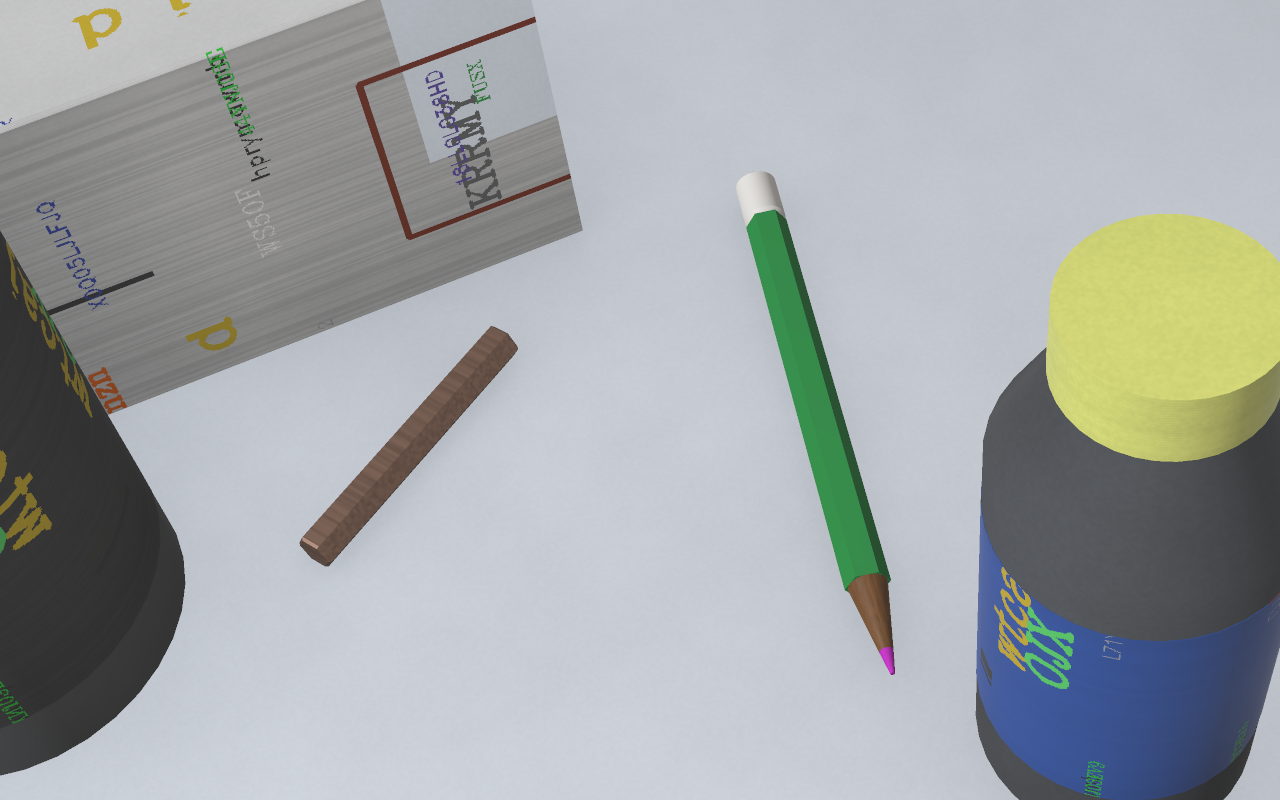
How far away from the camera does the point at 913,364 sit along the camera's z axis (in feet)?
1.242

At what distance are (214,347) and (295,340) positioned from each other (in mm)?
17

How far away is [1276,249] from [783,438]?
0.106m

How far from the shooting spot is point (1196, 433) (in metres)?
0.239

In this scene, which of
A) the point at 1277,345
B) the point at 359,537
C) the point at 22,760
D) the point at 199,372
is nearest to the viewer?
the point at 1277,345

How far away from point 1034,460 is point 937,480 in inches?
4.08

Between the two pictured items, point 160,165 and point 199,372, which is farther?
point 199,372

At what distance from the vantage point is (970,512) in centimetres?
35.7

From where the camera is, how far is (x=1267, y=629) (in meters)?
0.273

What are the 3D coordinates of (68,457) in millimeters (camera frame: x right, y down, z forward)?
(-94, 9, 318)

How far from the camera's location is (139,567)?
1.137 feet

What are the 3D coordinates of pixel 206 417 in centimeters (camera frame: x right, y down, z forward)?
(-8.8, 0.4, 39.3)

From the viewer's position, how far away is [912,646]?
1.121ft

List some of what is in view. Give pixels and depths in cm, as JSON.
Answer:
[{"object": "pencil", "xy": [818, 409], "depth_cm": 36.5}]

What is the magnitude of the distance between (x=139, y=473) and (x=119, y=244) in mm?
43

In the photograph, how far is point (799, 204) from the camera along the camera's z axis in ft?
1.335

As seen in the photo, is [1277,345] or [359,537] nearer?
[1277,345]

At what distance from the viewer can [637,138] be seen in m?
0.424
